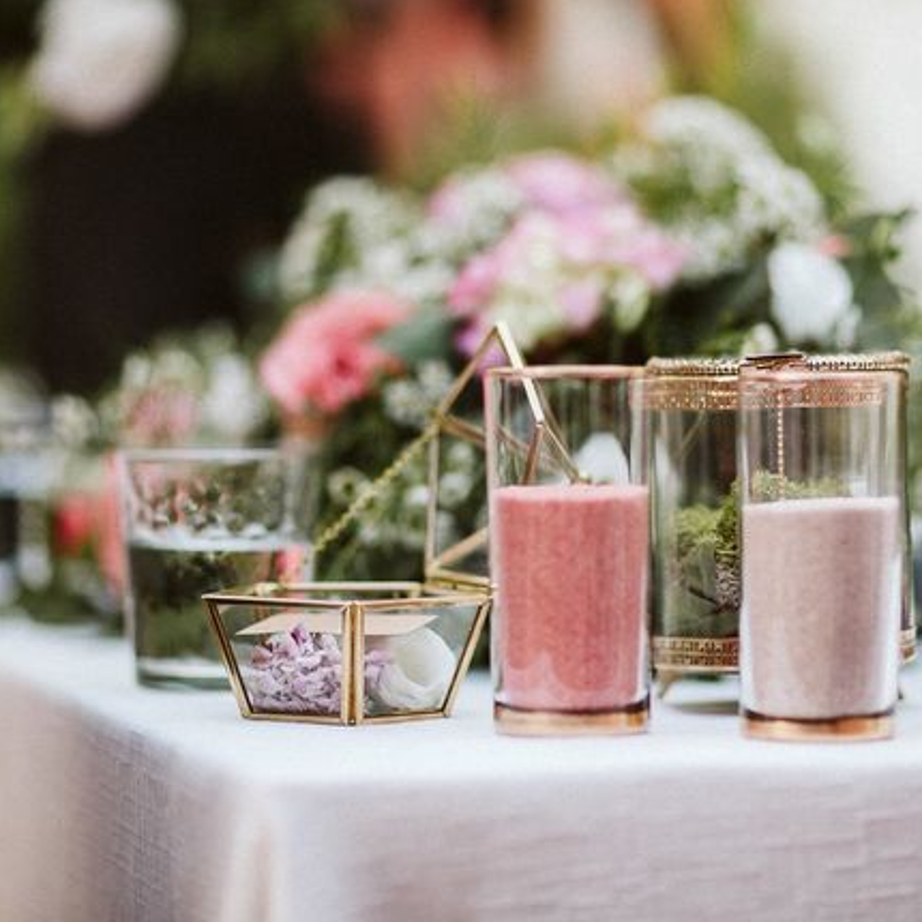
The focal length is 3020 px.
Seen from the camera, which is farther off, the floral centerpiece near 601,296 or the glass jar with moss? the floral centerpiece
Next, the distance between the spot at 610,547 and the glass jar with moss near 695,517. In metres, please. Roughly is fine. 0.1m
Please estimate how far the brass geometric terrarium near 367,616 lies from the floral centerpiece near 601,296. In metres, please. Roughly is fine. 0.3m
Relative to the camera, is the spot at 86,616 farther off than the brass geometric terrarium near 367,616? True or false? true
